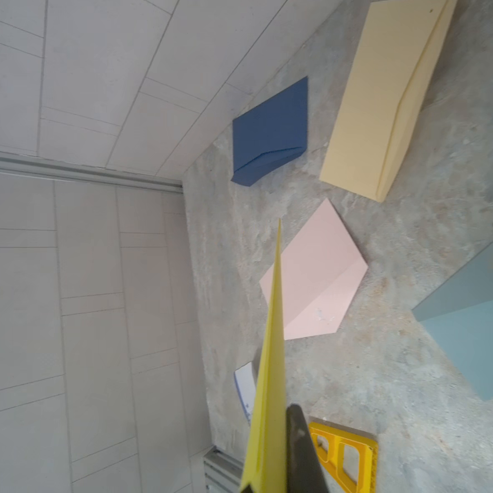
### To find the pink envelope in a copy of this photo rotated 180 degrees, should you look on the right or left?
left

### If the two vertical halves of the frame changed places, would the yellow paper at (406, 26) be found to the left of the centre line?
yes

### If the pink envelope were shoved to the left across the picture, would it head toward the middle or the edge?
the middle

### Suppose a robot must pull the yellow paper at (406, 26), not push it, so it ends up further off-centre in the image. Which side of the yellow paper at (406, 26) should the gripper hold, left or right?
right

